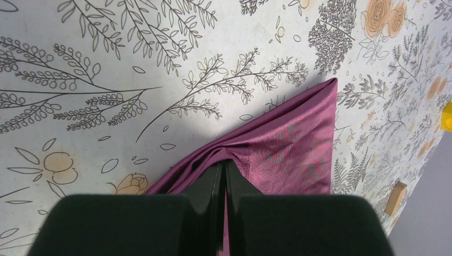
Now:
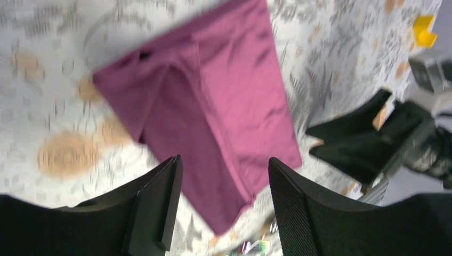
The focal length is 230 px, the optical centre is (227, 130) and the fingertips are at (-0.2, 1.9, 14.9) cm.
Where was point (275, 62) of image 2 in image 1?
[326, 150]
